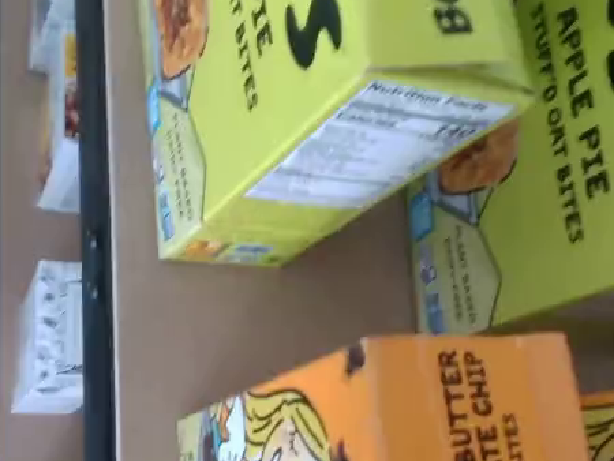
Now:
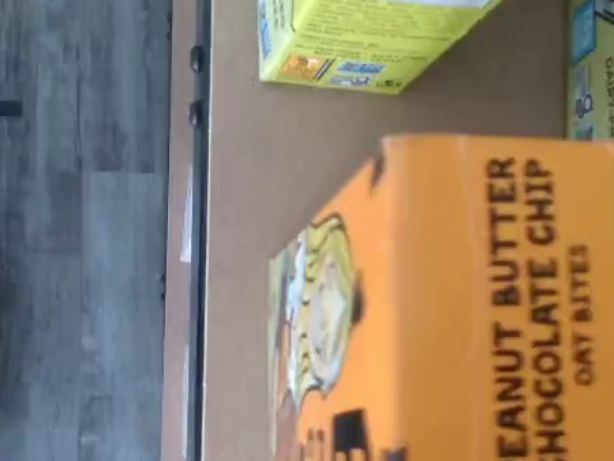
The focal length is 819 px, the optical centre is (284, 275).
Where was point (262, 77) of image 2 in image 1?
[162, 256]
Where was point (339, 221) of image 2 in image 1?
[299, 396]
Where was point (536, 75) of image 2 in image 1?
[387, 248]
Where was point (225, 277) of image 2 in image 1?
[137, 441]
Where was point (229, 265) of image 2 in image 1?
[141, 429]
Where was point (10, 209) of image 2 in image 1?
out of view
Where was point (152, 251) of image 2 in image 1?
out of view
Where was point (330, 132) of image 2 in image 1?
[224, 303]
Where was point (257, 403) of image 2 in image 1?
out of view
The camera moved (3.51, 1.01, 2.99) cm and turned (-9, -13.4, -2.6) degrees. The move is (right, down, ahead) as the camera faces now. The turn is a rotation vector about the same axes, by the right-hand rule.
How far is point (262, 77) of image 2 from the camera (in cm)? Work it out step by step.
Same point in image 1: (162, 256)
Lens distortion: small
With the camera's turn undone = (162, 256) rotated by (9, 13.4, 2.6) degrees = (358, 125)
Shift in x = 358 − 262 = 96 px
Pixels from centre = 358 − 284 = 74 px
Depth = (focal length × move right − pixels from centre × move ahead) ÷ shift = (819 × 3.51 − 74 × 2.99) ÷ 96 = (2874.69 − 221.26) ÷ 96 = 2653.43 ÷ 96 = 27.6 cm
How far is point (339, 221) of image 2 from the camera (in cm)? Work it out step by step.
Same point in image 1: (299, 396)
Lens distortion: small
With the camera's turn undone = (299, 396) rotated by (9, 13.4, 2.6) degrees = (491, 273)
Shift in x = 491 − 339 = 152 px
Pixels from centre = 491 − 284 = 207 px
Depth = (focal length × move right − pixels from centre × move ahead) ÷ shift = (819 × 3.51 − 207 × 2.99) ÷ 152 = (2874.69 − 618.93) ÷ 152 = 2255.76 ÷ 152 = 14.8 cm
